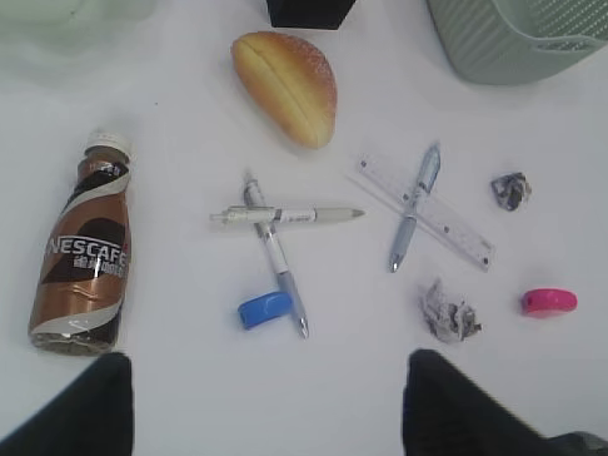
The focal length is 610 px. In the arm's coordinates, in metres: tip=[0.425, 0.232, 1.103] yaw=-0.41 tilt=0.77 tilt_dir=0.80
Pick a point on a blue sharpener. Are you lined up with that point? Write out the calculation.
Blue sharpener: at (270, 306)
Going straight down, the gripper lands at: (101, 435)
Gap right in the image ≈ 0.109 m
Gap up in the image ≈ 0.091 m
Image right, in the arm's axes = (cos(yaw), sin(yaw)) = (cos(-0.41), sin(-0.41)) = (0.917, -0.399)
Image up, in the arm's axes = (-sin(yaw), cos(yaw)) = (0.399, 0.917)
Move = gap right × image right + gap up × image up = 0.109 × (0.917, -0.399) + 0.091 × (0.399, 0.917) = (0.136, 0.040) m
New position = tip + move = (0.425, 0.232) + (0.136, 0.040) = (0.561, 0.272) m
Distance to move = √(0.136² + 0.040²) = 0.142 m
Lined up (within 0.02 m)? 0.142 ≥ 0.02, so no
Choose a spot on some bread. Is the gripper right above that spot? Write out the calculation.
Bread: at (287, 74)
Going straight down, the gripper lands at: (101, 435)
Gap right in the image ≈ 0.117 m
Gap up in the image ≈ 0.284 m
Image right, in the arm's axes = (cos(yaw), sin(yaw)) = (cos(-0.41), sin(-0.41)) = (0.917, -0.399)
Image up, in the arm's axes = (-sin(yaw), cos(yaw)) = (0.399, 0.917)
Move = gap right × image right + gap up × image up = 0.117 × (0.917, -0.399) + 0.284 × (0.399, 0.917) = (0.221, 0.214) m
New position = tip + move = (0.425, 0.232) + (0.221, 0.214) = (0.646, 0.446) m
Distance to move = √(0.221² + 0.214²) = 0.308 m
Lined up (within 0.02 m)? 0.308 ≥ 0.02, so no
